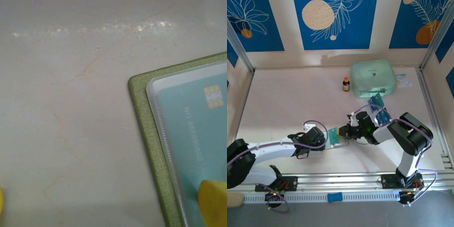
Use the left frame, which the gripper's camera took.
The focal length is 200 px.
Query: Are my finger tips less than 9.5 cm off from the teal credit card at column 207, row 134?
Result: yes
